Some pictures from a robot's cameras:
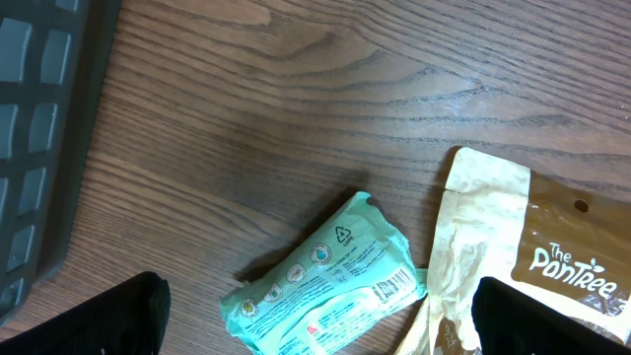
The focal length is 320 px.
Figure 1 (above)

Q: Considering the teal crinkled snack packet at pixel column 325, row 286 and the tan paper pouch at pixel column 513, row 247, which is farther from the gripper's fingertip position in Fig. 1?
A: tan paper pouch
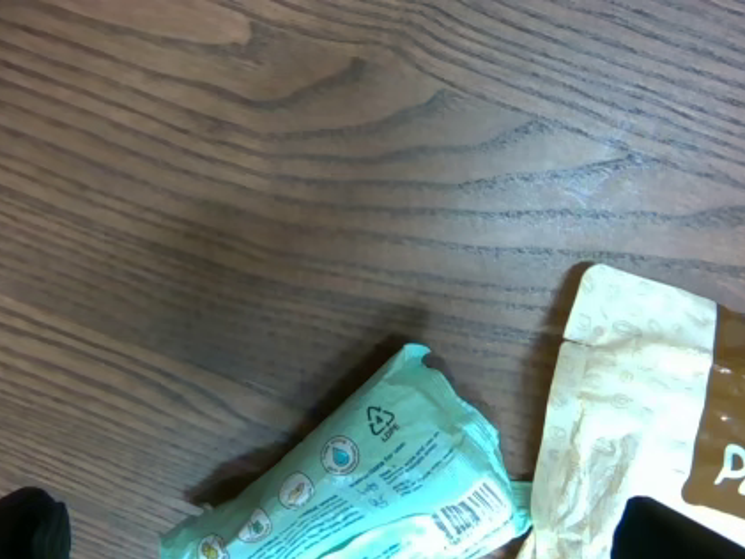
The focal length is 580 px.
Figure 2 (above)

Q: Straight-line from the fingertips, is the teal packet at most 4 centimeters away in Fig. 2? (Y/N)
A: N.
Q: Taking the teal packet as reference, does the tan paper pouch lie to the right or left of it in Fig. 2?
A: right
